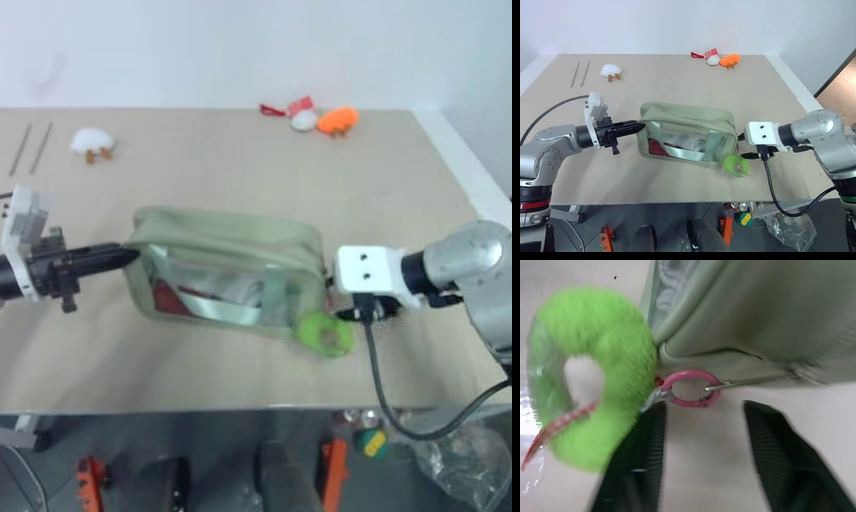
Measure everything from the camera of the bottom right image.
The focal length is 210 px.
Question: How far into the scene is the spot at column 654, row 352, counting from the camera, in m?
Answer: Around 0.086 metres.

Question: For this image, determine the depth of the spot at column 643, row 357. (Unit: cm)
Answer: About 8.3 centimetres from the camera.

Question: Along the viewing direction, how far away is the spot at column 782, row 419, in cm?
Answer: About 7.8 centimetres.

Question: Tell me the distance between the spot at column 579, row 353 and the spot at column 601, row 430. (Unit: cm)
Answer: About 3.3 centimetres apart.

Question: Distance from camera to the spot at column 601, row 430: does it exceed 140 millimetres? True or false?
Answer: False.

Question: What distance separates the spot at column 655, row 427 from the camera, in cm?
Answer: About 7.3 centimetres from the camera.

